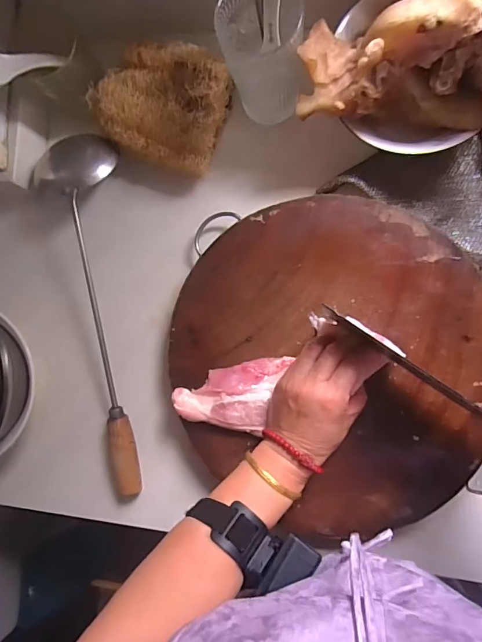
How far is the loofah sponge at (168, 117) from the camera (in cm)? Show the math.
Edges: (91, 86), (220, 134)
Actual size ≈ 15.2 cm
Size in the image = √((220 − 91)² + (134 − 86)²) = 138 px
Focal length ≈ 410 px
Distance = focal length × actual size ÷ size in the image = 410 × 15.2 ÷ 138 = 45.2 cm
